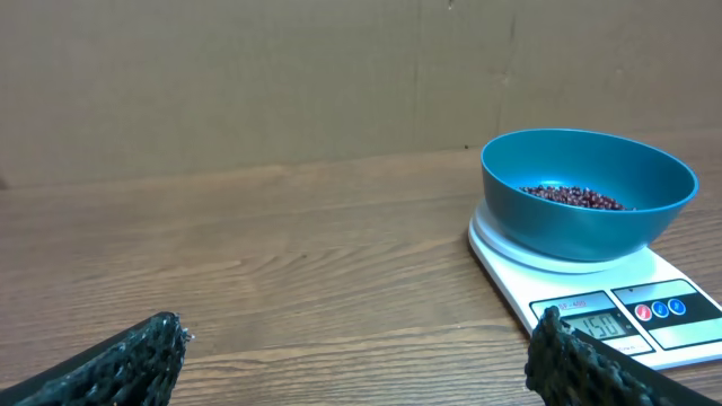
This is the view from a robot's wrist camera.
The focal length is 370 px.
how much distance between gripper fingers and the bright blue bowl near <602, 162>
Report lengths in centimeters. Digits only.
38.7
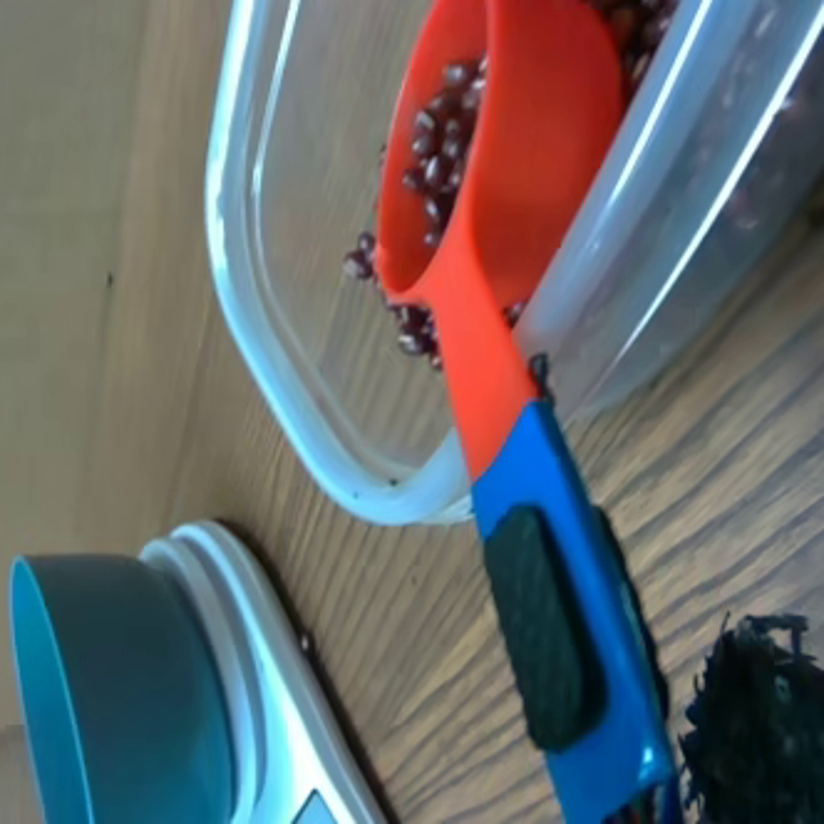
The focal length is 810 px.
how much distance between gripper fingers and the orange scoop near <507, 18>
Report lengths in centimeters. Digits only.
10.3
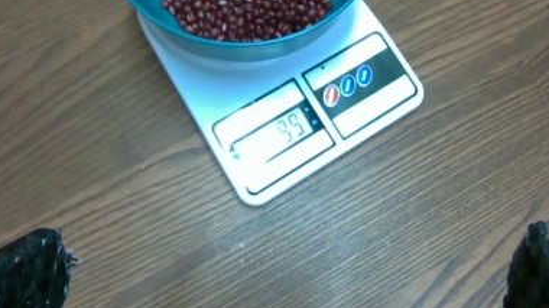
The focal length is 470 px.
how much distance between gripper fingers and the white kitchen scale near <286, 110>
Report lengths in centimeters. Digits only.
23.3
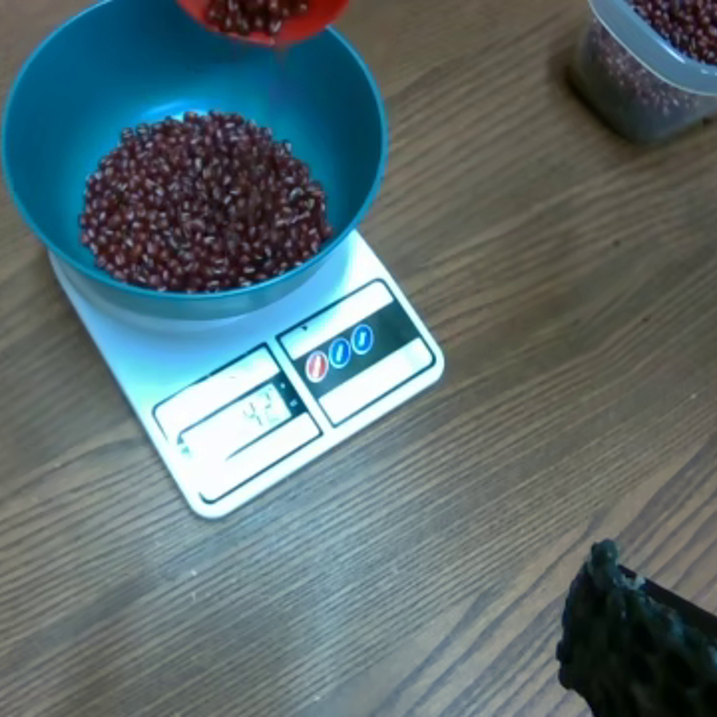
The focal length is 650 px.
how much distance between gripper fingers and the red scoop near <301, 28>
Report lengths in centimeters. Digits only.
20.6
